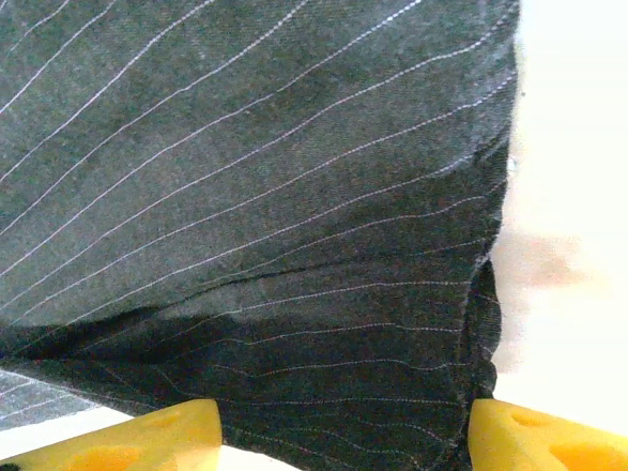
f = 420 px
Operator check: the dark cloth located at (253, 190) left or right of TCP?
Left, no doubt.

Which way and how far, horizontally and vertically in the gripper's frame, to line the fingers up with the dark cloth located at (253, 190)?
The gripper should go 25 millimetres left and 39 millimetres up.

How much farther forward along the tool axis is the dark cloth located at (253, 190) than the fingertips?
45 millimetres ahead.

